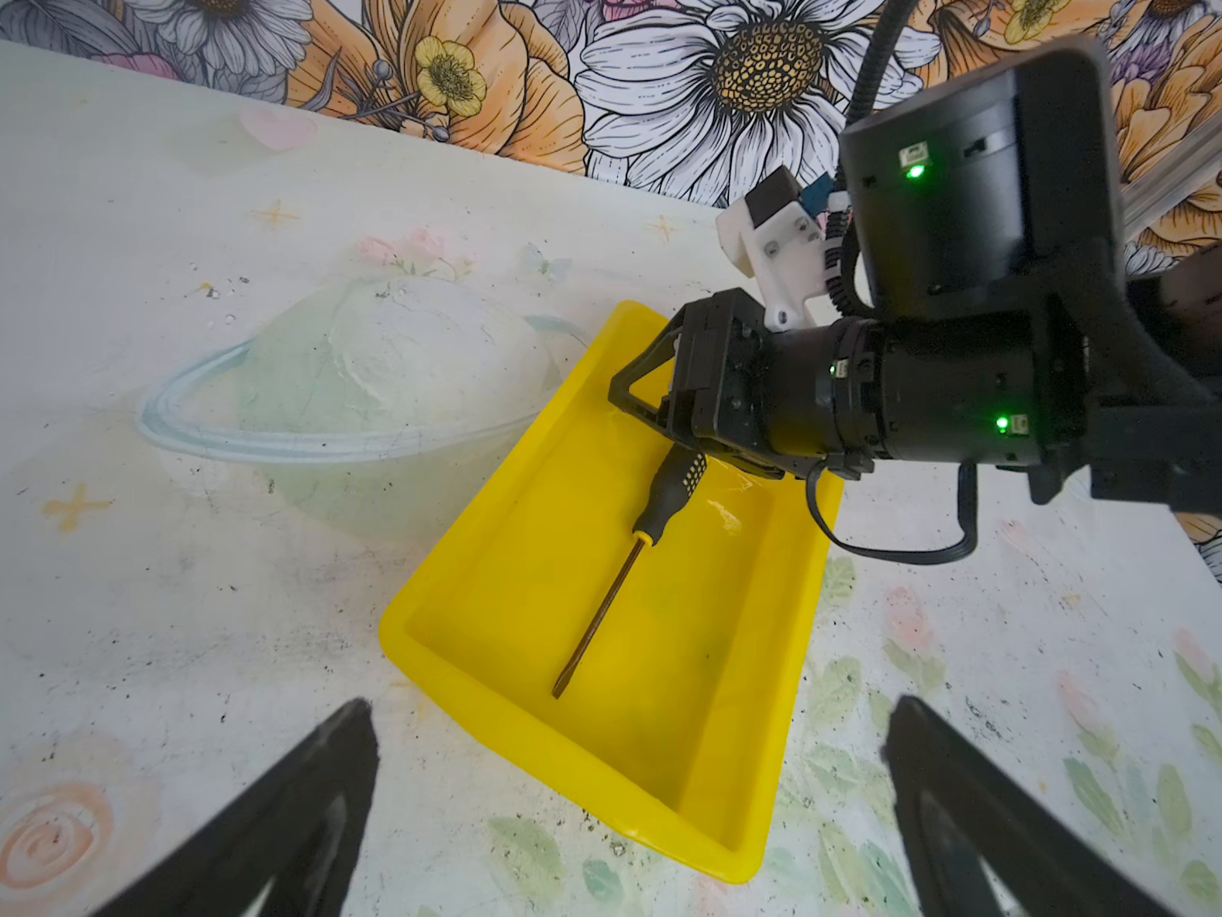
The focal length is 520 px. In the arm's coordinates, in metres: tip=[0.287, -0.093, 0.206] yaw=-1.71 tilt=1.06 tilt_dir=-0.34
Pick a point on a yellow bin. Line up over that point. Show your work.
Yellow bin: pixel (681, 694)
Where the gripper would land: (530, 760)
Error right in the picture: about 0.092 m
Error up in the picture: about 0.033 m
Picture right, in the arm's axes = (cos(yaw), sin(yaw)) = (cos(-1.71), sin(-1.71)) = (-0.139, -0.990)
Picture up, in the arm's axes = (-sin(yaw), cos(yaw)) = (0.990, -0.139)
Move = error right * picture right + error up * picture up = 0.092 * (-0.139, -0.990) + 0.033 * (0.990, -0.139) = (0.020, -0.096) m
New position = tip + move = (0.287, -0.093) + (0.020, -0.096) = (0.307, -0.189) m
Length of the move = sqrt(0.020^2 + (-0.096)^2) = 0.098 m
Already lined up (within 0.02 m)? 0.098 >= 0.02, so no
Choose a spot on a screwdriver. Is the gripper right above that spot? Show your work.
Screwdriver: pixel (644, 533)
Where the gripper would land: (530, 760)
Error right in the picture: about 0.066 m
Error up in the picture: about 0.116 m
Picture right, in the arm's axes = (cos(yaw), sin(yaw)) = (cos(-1.71), sin(-1.71)) = (-0.139, -0.990)
Picture up, in the arm's axes = (-sin(yaw), cos(yaw)) = (0.990, -0.139)
Move = error right * picture right + error up * picture up = 0.066 * (-0.139, -0.990) + 0.116 * (0.990, -0.139) = (0.106, -0.081) m
New position = tip + move = (0.287, -0.093) + (0.106, -0.081) = (0.393, -0.174) m
Length of the move = sqrt(0.106^2 + (-0.081)^2) = 0.133 m
Lined up (within 0.02 m)? 0.133 >= 0.02, so no
